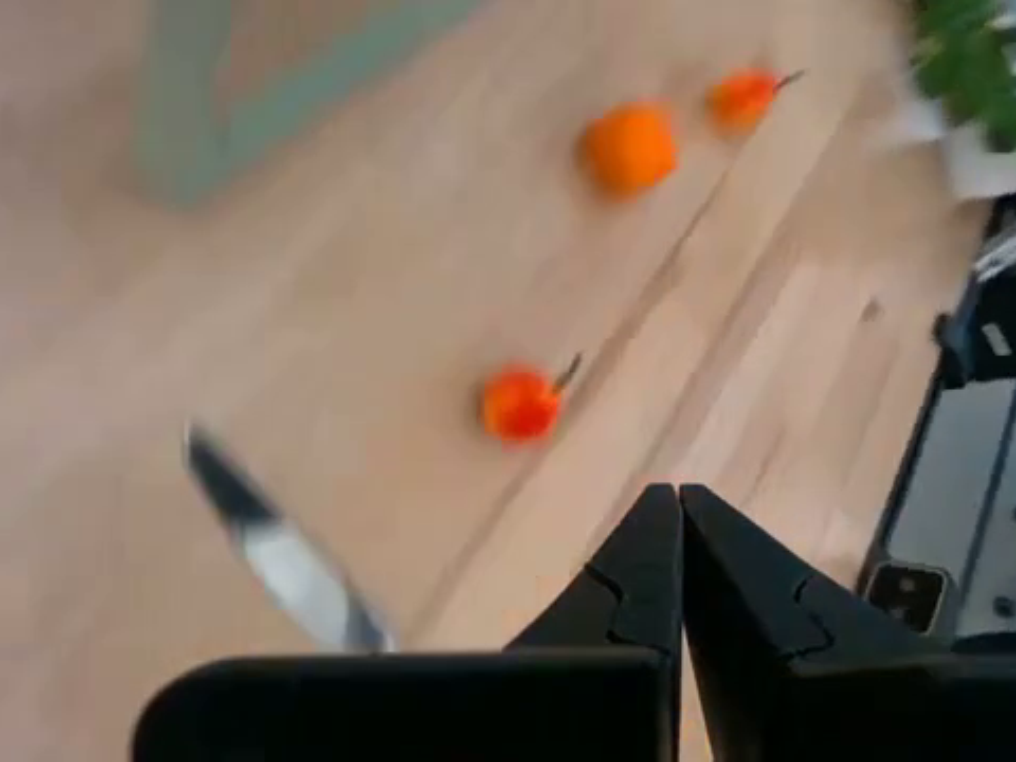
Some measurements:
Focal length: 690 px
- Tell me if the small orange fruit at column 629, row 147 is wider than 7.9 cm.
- no
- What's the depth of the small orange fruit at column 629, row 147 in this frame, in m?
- Close to 0.299 m.
